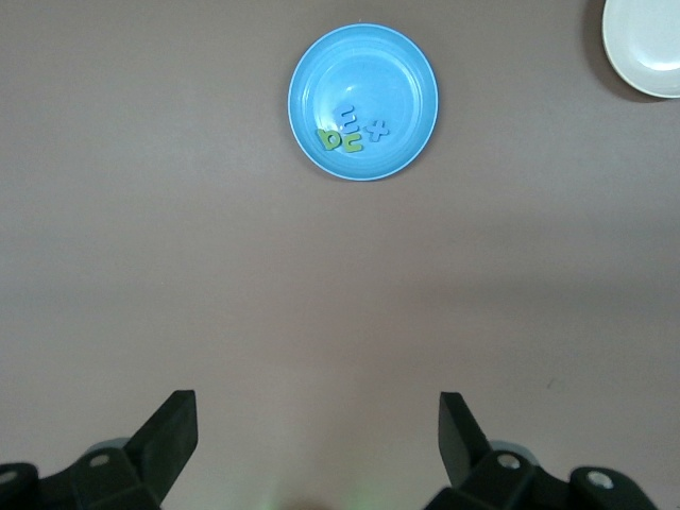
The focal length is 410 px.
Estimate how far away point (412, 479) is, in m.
0.679
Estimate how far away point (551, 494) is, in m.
0.099
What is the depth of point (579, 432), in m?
0.650
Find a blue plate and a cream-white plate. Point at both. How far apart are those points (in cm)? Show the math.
Blue plate: at (362, 95), depth ≈ 56.2 cm
Cream-white plate: at (641, 29), depth ≈ 53.0 cm
Offset in the image plane ≈ 36.6 cm
Depth offset = 56.2 - 53.0 = 3.2 cm
Total distance = √(offset in the image plane² + depth offset²) = √(36.6² + 3.2²) = 36.7 cm
